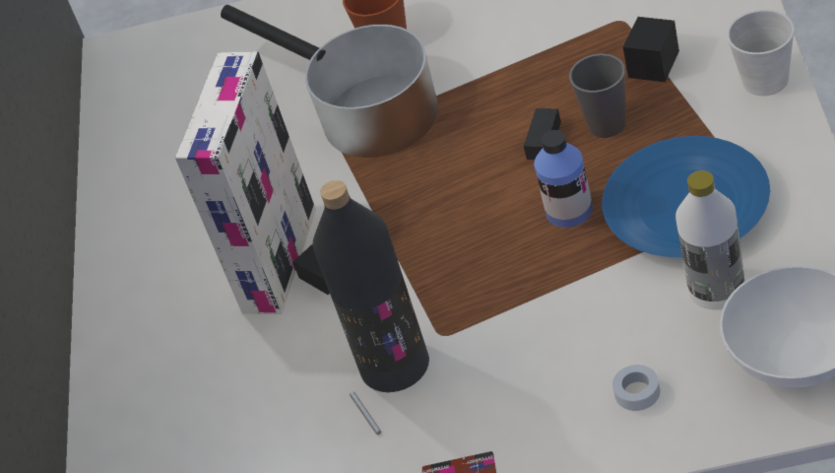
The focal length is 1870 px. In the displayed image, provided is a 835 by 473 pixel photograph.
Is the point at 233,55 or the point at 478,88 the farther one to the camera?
the point at 478,88

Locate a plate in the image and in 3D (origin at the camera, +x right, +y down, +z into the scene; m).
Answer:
(664, 186), at (0.318, -0.064, 2.413)

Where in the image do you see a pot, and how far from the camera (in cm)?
(361,81), 268.1 cm

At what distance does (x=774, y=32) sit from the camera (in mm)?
2490

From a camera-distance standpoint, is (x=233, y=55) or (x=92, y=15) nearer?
(x=233, y=55)

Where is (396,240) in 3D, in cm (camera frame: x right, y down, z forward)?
(-2.8, 0.6, 245.5)

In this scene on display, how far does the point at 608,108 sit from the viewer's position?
8.061 feet

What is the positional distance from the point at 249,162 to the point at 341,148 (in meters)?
0.307

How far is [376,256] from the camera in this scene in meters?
2.125

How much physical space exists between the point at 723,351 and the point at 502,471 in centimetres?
30.1

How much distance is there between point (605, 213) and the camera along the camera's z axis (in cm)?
238.0

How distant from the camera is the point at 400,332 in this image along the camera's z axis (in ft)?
7.274

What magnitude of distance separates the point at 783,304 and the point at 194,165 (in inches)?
28.25

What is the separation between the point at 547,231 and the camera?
240.9cm

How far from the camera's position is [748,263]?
230.0 centimetres

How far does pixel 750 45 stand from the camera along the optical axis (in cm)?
250.9

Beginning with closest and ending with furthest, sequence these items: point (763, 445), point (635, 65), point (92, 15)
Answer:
point (763, 445) < point (635, 65) < point (92, 15)

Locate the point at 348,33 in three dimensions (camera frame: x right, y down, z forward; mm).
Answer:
(-97, -283, 2622)

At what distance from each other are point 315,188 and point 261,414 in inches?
15.16
